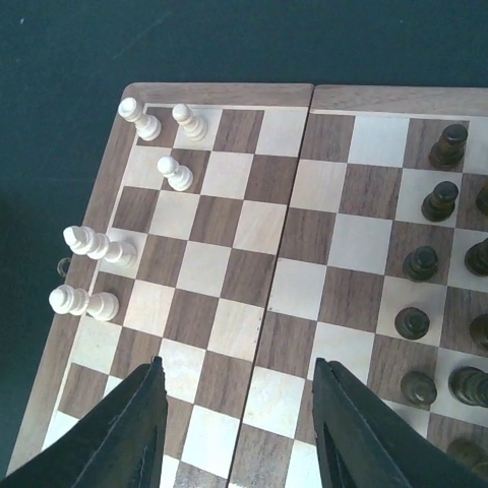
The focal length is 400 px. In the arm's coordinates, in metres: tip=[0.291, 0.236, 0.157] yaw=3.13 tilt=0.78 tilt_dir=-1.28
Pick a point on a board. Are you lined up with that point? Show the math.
Board: pixel (266, 271)
Spot straight below the gripper: (306, 371)
Error right in the picture ≈ -0.020 m
Error up in the picture ≈ 0.054 m
Picture right, in the arm's axes = (cos(yaw), sin(yaw)) = (cos(3.13), sin(3.13)) = (-1.000, 0.012)
Picture up, in the arm's axes = (-sin(yaw), cos(yaw)) = (-0.012, -1.000)
Move = error right × picture right + error up × picture up = -0.020 × (-1.000, 0.012) + 0.054 × (-0.012, -1.000) = (0.019, -0.054) m
Target = tip + move = (0.291, 0.236) + (0.019, -0.054) = (0.310, 0.182) m
Distance to move = √(0.019² + (-0.054)²) = 0.057 m
Lined up (within 0.02 m)? 0.057 ≥ 0.02, so no
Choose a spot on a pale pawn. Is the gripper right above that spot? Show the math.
Pale pawn: pixel (148, 127)
Spot straight below the gripper: (306, 371)
Error right in the picture ≈ -0.095 m
Error up in the picture ≈ 0.157 m
Picture right, in the arm's axes = (cos(yaw), sin(yaw)) = (cos(3.13), sin(3.13)) = (-1.000, 0.012)
Picture up, in the arm's axes = (-sin(yaw), cos(yaw)) = (-0.012, -1.000)
Move = error right × picture right + error up × picture up = -0.095 × (-1.000, 0.012) + 0.157 × (-0.012, -1.000) = (0.093, -0.158) m
Target = tip + move = (0.291, 0.236) + (0.093, -0.158) = (0.384, 0.078) m
Distance to move = √(0.093² + (-0.158)²) = 0.183 m
Lined up (within 0.02 m)? 0.183 ≥ 0.02, so no
